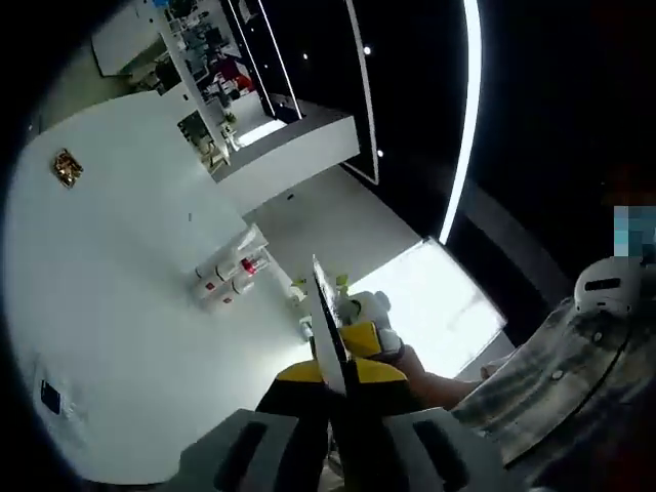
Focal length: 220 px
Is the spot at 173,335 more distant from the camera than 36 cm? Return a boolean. False
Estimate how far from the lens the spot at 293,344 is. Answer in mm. 811 mm
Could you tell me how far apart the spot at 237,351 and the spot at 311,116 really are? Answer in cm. 339 cm
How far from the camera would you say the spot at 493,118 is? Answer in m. 1.17 m
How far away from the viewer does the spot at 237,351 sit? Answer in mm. 393 mm
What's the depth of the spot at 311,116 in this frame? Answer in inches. 110 in
